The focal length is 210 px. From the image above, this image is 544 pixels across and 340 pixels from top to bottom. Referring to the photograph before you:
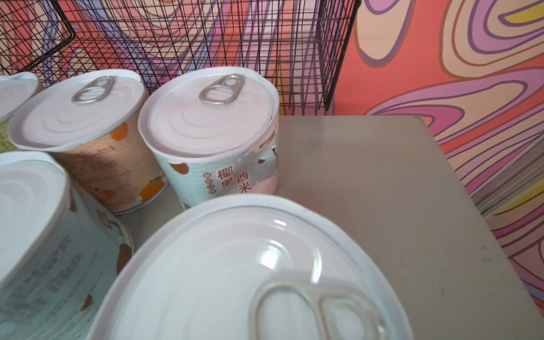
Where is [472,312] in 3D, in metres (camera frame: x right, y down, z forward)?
(0.093, 0.062, 0.115)

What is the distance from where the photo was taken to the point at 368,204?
0.149m

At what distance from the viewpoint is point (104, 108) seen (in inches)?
4.49

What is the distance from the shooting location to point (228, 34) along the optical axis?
1.069ft

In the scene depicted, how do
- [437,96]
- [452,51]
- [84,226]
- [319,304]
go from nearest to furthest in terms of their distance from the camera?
[319,304] < [84,226] < [452,51] < [437,96]

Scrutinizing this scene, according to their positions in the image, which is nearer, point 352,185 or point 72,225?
point 72,225

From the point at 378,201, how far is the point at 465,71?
0.335 m

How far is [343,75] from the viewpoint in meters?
0.367

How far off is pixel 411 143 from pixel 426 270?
0.093m

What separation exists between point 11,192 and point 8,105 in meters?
0.084

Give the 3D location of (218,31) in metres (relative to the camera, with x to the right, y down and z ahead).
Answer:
(-0.084, -0.205, 0.323)

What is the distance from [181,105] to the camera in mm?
114

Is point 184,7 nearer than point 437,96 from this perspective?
Yes

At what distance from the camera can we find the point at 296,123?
0.197 meters

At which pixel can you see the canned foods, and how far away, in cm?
(207, 130), 10.3 cm

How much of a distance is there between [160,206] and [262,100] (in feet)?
0.325

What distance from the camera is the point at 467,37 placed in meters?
0.320

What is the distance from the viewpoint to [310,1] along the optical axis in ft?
0.964

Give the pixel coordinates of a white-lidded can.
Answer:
(251, 285)
